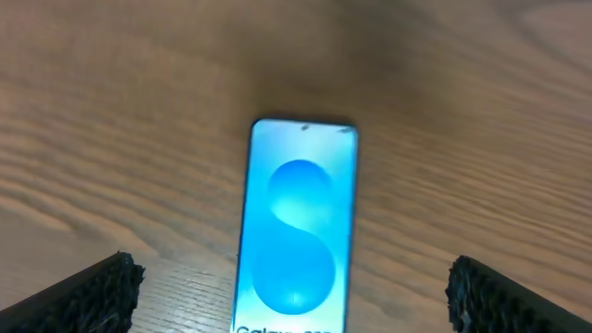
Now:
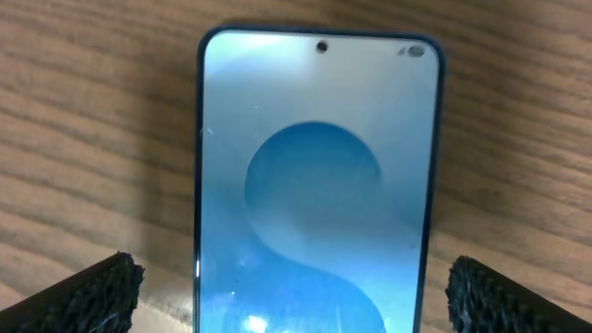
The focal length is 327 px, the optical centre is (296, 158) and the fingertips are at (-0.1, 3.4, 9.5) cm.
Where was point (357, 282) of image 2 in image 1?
[318, 237]
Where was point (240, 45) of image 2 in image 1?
[269, 126]
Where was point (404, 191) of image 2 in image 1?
[340, 192]
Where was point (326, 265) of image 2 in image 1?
[304, 227]
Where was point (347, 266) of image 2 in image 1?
[314, 227]
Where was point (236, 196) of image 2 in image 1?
[263, 194]
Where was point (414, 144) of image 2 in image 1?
[345, 169]
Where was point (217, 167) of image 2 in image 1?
[255, 180]
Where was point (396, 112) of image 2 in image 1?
[336, 156]
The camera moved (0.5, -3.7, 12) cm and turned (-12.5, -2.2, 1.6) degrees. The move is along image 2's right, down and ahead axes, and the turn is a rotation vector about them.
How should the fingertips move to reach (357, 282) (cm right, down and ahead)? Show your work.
In image 1: (318, 237)
Lens distortion: small
With the camera's turn undone = (318, 237) rotated by (12.5, 2.2, -1.6) degrees = (331, 164)
Disparity in y = 164 - 282 = -118 px
Pixels from centre = 164 - 158 = 6 px
Depth = (focal length × move down - pixels from centre × move ahead) / disparity = (327 × (-3.7) - 6 × 12) / (-118) = (-1209.9 - 72) / (-118) = -1281.9 / (-118) = 10.9 cm
Right of the camera = (x - centre x) × depth / focal length = (357 - 296) × 10.9 / 327 = 2.0 cm
Down from the camera = (y - centre y) × depth / focal length = (282 - 158) × 10.9 / 327 = 4.1 cm
From the fingertips = (right, down, depth) - fingertips = (2.0, 4.1, 10.9) - (-0.1, 3.4, 9.5) = (2.1, 0.7, 1.4) cm
Between the fingers? maybe
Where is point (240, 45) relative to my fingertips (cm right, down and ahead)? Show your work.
In image 1: (269, 126)
Lens distortion: small
With the camera's turn undone = (269, 126) rotated by (12.5, 2.2, -1.6) degrees = (279, 52)
Disparity in x = 279 - 240 = 39 px
Pixels from centre = 279 - 296 = -17 px
Depth = (focal length × move right - pixels from centre × move ahead) / disparity = (327 × 0.5 - (-17) × 12) / 39 = (163.5 - (-204)) / 39 = 367.5 / 39 = 9.4 cm
Right of the camera = (x - centre x) × depth / focal length = (240 - 296) × 9.4 / 327 = -1.6 cm
Down from the camera = (y - centre y) × depth / focal length = (45 - 158) × 9.4 / 327 = -3.2 cm
From the fingertips = (right, down, depth) - fingertips = (-1.6, -3.2, 9.4) - (-0.1, 3.4, 9.5) = (-1.5, -6.6, -0.1) cm
Between the fingers? no
